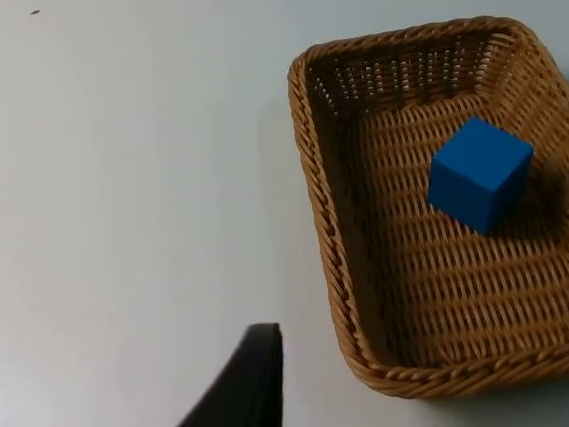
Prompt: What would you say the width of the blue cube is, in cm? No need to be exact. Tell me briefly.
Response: Close to 7 cm.

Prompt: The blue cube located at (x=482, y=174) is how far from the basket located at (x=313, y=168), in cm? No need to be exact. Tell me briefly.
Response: About 11 cm.

